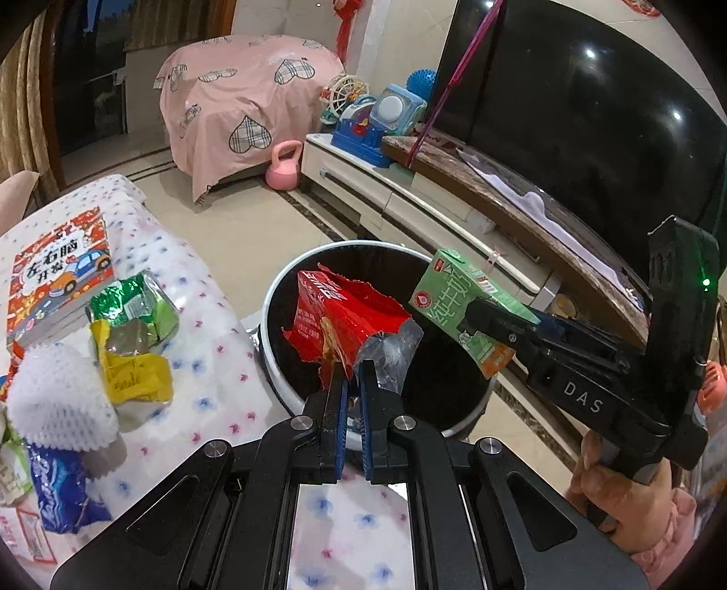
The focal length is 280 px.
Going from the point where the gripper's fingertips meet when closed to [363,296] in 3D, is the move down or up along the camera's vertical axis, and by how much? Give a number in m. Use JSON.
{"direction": "up", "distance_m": 0.035}

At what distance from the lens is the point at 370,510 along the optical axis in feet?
0.468

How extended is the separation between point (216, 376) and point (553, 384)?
20.5 centimetres

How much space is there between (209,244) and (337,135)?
27.05 inches

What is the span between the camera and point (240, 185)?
1307mm

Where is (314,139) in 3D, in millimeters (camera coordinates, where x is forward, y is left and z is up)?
(1113, 157, 714)

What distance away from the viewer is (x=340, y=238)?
113.8 cm

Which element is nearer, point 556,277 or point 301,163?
point 556,277

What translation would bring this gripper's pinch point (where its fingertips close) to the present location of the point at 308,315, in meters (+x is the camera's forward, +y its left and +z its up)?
(0.001, 0.019, 0.027)

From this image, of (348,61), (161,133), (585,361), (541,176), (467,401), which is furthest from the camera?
(161,133)

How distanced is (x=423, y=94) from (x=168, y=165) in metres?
1.589

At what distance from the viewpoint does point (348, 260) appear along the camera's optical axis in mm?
283

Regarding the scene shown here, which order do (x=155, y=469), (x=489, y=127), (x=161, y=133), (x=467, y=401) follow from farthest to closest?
(x=161, y=133), (x=489, y=127), (x=467, y=401), (x=155, y=469)

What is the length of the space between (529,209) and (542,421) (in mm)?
684

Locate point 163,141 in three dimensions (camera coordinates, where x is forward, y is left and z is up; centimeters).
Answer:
(175.8, 162.1, 136.7)

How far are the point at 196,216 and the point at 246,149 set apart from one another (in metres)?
0.377

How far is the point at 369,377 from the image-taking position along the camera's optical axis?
9.7 centimetres

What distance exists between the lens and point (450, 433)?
157 mm

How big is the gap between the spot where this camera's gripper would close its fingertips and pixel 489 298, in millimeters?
95

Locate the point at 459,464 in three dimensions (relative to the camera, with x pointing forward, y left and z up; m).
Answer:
(0.061, -0.029, -0.045)

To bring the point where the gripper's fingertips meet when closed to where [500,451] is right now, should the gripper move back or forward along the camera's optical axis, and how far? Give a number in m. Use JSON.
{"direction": "back", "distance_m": 0.072}

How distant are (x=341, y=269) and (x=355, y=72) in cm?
134.4

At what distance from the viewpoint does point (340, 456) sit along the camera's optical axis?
0.222 feet

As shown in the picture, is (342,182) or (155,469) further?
(342,182)

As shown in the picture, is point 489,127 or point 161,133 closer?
point 489,127

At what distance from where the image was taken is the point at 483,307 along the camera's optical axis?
152 millimetres

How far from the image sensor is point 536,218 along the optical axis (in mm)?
635
